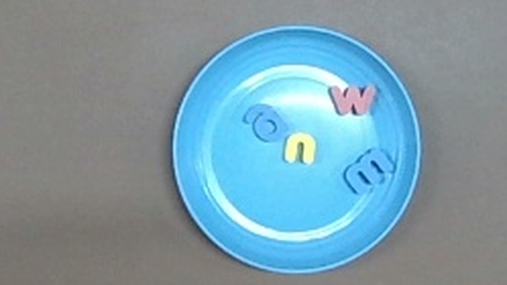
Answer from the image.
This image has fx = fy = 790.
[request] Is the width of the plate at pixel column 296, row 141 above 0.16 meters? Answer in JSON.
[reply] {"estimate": true}
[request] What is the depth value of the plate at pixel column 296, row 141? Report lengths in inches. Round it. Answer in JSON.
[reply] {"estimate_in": 26}
